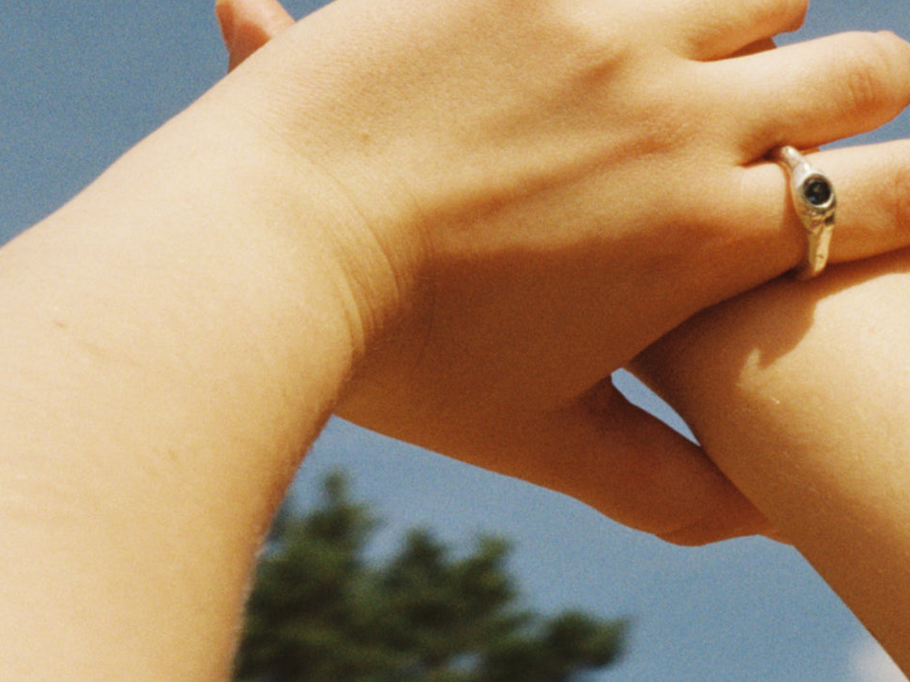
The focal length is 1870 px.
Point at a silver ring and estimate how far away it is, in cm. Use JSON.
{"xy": [810, 207], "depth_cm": 30.4}
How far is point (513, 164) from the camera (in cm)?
29.2
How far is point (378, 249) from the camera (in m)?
0.279
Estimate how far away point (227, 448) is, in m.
0.237
